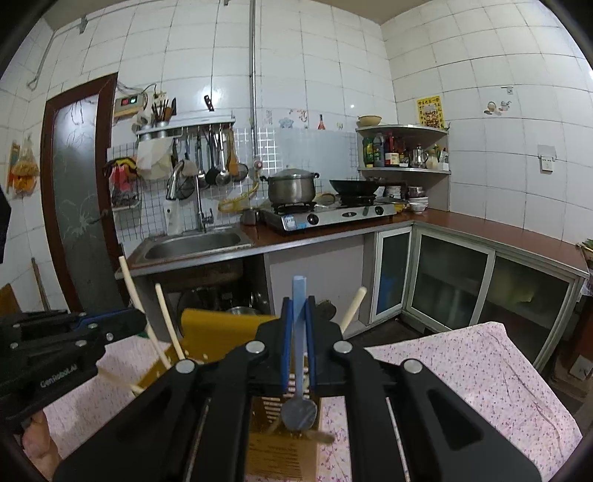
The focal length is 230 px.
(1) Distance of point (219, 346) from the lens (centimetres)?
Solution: ~18.0 cm
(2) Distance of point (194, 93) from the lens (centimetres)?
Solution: ~107.2 cm
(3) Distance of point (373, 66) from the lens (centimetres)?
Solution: ~151.7 cm
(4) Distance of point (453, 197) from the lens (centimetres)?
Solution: ~143.6 cm
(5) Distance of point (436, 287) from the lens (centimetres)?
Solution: ~117.9 cm
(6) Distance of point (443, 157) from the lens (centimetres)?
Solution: ~137.0 cm
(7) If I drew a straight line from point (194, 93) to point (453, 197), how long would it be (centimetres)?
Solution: ~195.6 cm
